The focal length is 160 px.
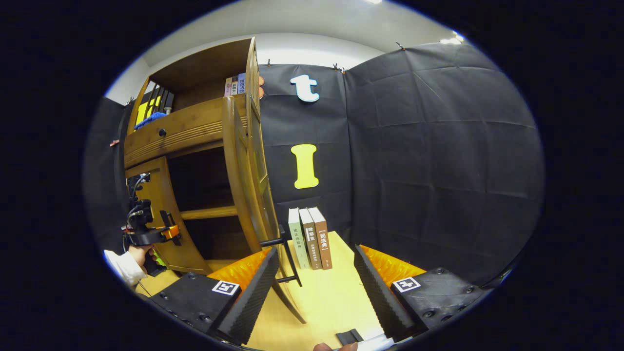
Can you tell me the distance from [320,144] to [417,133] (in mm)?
627

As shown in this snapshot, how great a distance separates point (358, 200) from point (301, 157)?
1.743 ft

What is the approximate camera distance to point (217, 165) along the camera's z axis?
725mm

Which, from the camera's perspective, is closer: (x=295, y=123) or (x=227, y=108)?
(x=227, y=108)

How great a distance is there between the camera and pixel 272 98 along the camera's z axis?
2.957 feet

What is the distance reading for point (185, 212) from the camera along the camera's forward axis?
0.41 metres

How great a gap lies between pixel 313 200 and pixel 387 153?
600mm

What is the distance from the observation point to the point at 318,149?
1033mm

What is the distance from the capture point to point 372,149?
93.7 cm

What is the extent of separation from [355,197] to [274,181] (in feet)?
1.95

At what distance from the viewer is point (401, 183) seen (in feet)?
2.55

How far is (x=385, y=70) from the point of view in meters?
0.71

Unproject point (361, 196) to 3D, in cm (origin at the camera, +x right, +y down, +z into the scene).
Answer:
(34.6, 13.5, 106.0)

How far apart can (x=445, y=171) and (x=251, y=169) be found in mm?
815

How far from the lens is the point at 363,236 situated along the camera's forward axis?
1.06 m

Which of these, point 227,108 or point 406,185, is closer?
point 227,108

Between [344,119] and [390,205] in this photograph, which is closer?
[390,205]

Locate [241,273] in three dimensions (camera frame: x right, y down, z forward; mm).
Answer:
(-54, 80, 87)

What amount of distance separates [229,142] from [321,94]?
1130 mm

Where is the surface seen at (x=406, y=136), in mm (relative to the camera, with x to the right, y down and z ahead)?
(514, -270, 712)

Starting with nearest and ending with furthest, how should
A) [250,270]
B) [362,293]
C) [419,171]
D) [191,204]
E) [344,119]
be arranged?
[250,270] < [362,293] < [191,204] < [419,171] < [344,119]

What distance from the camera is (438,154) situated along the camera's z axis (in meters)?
0.56

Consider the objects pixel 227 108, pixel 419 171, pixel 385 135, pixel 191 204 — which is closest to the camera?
pixel 227 108
